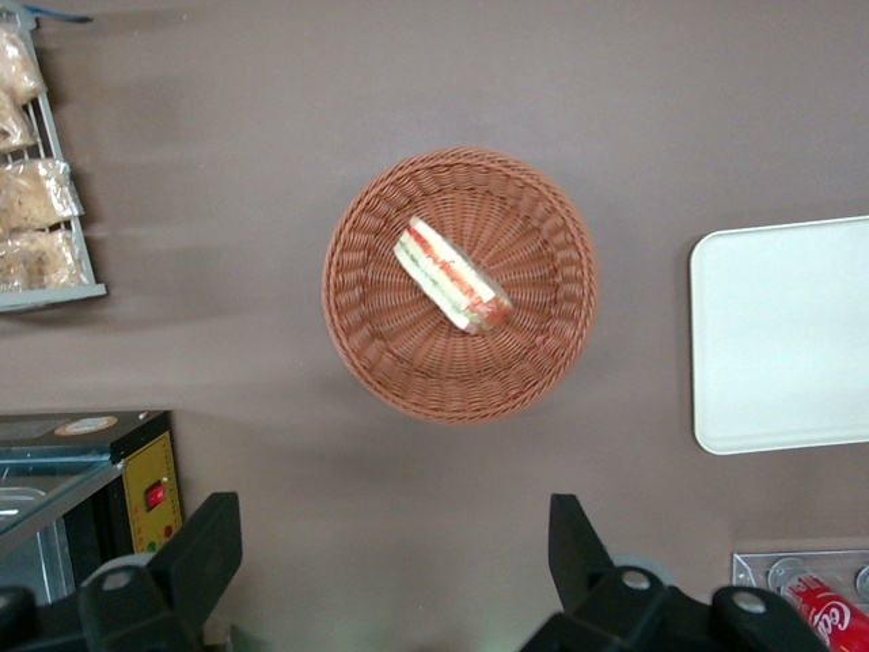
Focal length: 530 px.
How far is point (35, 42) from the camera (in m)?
0.585
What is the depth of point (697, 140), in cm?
58.3
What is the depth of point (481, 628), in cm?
68.7
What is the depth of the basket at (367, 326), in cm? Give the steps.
True size ≈ 29.3 cm
Edges: (363, 383), (557, 189)
Size in pixels = √((557 - 363)² + (383 - 189)²) = 274 px
Depth = focal length × true size / size in pixels = 530 × 29.3 / 274 = 56.7 cm
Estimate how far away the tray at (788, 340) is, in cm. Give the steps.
True size ≈ 26.7 cm
Edges: (778, 225), (784, 448)
Size in pixels = √((784 - 778)² + (448 - 225)²) = 223 px
Depth = focal length × true size / size in pixels = 530 × 26.7 / 223 = 63.5 cm
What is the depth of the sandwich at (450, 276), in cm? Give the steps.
True size ≈ 5.1 cm
Edges: (430, 298), (467, 259)
Size in pixels = √((467 - 430)² + (298 - 259)²) = 54 px
Depth = focal length × true size / size in pixels = 530 × 5.1 / 54 = 50.1 cm
